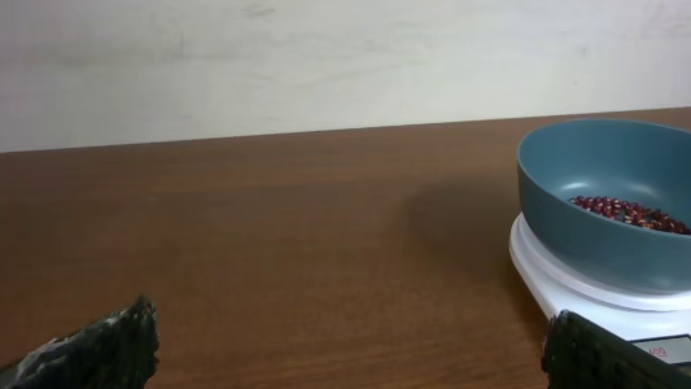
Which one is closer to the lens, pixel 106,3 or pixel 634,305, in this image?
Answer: pixel 634,305
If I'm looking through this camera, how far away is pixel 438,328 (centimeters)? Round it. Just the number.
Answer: 31
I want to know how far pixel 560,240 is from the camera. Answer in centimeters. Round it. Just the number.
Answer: 28
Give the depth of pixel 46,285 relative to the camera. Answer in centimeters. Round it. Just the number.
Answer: 37
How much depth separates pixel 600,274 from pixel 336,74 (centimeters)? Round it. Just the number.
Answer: 31
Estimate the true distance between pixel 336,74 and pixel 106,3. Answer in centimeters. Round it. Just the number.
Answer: 30
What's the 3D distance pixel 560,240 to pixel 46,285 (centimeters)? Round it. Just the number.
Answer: 41
